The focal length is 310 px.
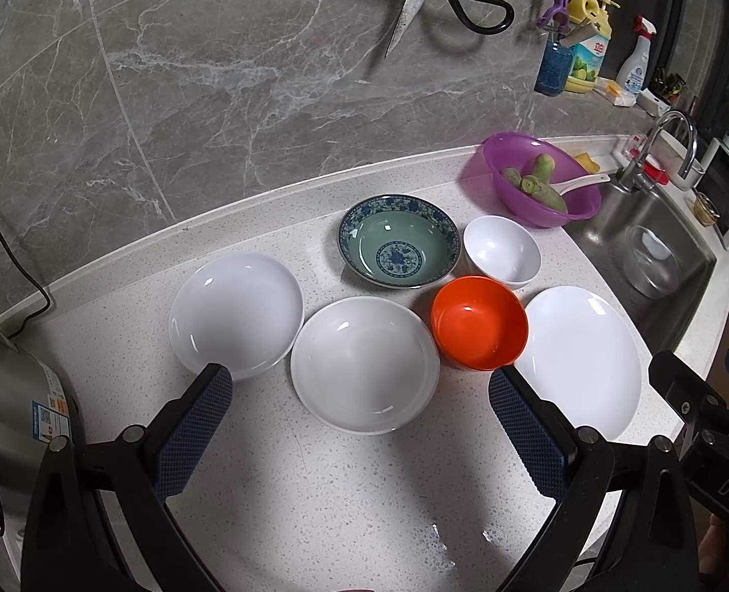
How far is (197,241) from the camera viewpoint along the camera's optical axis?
392 mm

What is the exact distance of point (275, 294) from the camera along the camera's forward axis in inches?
15.22

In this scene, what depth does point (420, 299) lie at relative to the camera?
15.30 inches

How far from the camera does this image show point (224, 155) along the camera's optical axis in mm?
323

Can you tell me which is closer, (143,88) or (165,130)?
(143,88)

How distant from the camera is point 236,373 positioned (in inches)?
12.88

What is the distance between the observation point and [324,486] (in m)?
0.27

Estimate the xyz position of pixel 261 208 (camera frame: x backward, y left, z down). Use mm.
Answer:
(-398, 140, -119)

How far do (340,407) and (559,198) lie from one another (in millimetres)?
439

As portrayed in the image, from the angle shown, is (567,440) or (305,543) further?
(305,543)

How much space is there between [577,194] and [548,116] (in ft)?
0.62

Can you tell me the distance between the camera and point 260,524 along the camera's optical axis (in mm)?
243

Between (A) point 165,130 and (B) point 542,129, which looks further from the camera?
(B) point 542,129

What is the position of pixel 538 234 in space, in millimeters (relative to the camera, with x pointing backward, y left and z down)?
(-455, -289, -99)

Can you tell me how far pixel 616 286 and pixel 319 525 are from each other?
0.93 metres

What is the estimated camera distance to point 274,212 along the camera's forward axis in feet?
1.36

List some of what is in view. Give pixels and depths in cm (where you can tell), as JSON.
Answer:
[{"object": "orange bowl", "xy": [479, 321], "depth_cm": 35.8}, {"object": "large white plate", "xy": [581, 359], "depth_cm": 34.3}, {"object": "small white bowl", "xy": [502, 250], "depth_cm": 42.1}, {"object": "steel pot", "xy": [9, 400]}, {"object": "blue-patterned green bowl", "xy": [399, 240], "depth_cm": 42.0}]

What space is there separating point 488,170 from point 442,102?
18.7 centimetres
